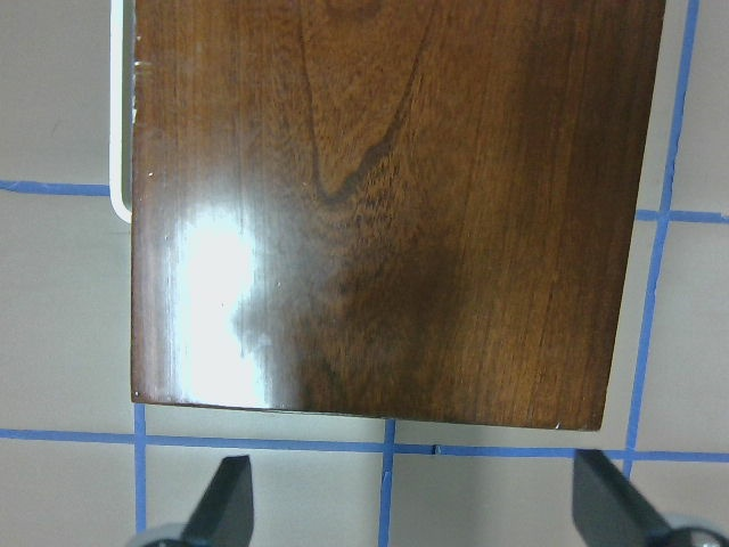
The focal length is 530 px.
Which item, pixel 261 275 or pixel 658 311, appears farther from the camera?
pixel 658 311

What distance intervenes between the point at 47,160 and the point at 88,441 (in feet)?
0.871

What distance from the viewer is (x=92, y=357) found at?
494mm

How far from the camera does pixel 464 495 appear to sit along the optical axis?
527 millimetres

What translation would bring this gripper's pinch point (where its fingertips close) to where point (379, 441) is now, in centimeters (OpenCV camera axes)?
(0.0, 10.4, 35.5)

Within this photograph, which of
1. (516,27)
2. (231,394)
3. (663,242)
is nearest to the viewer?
(516,27)

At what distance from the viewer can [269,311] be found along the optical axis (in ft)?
0.913

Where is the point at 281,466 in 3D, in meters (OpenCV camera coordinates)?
(-0.084, 0.187, 0.516)

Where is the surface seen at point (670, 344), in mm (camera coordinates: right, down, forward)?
(295, 67, 513)

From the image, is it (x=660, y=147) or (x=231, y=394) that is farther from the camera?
(x=660, y=147)

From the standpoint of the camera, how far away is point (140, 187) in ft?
0.872

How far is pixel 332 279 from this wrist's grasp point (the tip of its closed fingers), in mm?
133

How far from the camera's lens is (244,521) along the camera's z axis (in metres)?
0.137

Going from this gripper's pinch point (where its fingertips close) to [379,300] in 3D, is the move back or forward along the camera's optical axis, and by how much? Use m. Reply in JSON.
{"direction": "forward", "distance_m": 0.119}

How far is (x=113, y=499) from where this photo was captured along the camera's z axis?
51.7 centimetres

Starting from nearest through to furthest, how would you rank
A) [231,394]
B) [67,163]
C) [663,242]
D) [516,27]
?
1. [516,27]
2. [231,394]
3. [67,163]
4. [663,242]

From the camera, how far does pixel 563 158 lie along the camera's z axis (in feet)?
0.887

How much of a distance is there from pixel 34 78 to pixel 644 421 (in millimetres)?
649

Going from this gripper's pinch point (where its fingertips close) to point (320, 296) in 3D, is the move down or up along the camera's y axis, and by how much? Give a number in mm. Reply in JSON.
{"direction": "up", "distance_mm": 46}

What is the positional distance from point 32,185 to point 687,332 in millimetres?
625

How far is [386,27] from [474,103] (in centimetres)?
5.7

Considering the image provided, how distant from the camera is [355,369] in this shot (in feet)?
0.933

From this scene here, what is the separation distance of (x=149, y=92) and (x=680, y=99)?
1.487ft

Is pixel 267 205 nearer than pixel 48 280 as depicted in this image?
Yes

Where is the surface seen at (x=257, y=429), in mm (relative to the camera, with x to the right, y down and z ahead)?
(-106, 148, 509)

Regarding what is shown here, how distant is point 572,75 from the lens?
0.264 metres

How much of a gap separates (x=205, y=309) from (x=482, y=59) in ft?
0.621
